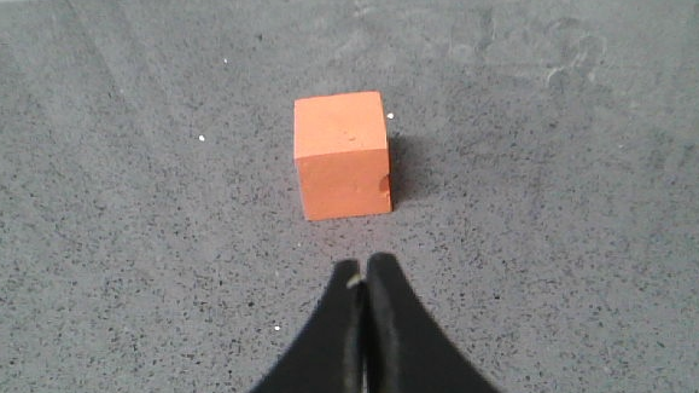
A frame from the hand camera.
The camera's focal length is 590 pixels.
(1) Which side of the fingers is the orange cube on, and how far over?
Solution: left: 19 millimeters
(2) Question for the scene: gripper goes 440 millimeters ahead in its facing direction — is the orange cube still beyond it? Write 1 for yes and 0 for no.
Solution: 0
